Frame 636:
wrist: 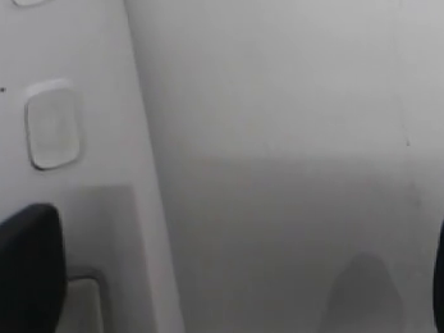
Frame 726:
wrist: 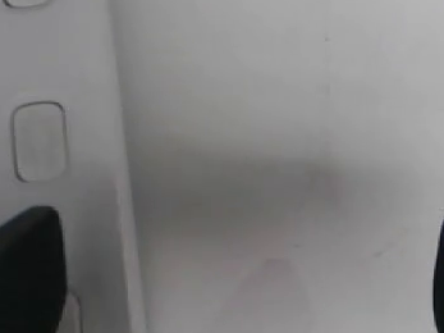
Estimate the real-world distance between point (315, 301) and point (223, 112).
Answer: 5.6 cm
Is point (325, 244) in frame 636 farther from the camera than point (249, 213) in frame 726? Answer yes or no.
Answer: No
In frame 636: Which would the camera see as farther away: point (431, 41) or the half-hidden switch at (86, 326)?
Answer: Point (431, 41)
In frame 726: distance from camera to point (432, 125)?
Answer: 17.6 cm
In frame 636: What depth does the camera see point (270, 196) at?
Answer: 15.3 cm
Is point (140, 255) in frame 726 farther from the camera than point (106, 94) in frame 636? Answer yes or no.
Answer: Yes
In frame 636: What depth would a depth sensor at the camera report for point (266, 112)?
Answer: 15.7 cm
